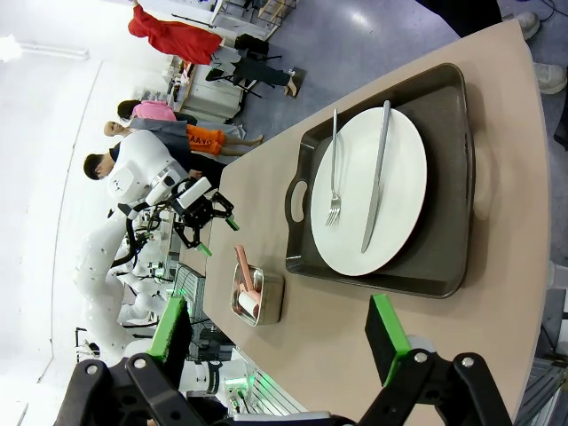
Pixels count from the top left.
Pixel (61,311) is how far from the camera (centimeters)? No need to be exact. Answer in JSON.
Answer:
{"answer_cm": 370}
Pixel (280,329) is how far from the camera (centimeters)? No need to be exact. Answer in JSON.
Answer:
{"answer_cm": 66}
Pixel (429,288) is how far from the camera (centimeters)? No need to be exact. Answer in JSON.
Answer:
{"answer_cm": 34}
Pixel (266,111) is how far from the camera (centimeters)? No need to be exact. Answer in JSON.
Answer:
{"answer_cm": 343}
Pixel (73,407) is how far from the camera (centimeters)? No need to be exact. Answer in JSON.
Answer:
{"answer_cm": 7}
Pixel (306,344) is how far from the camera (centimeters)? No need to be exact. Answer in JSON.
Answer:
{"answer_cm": 56}
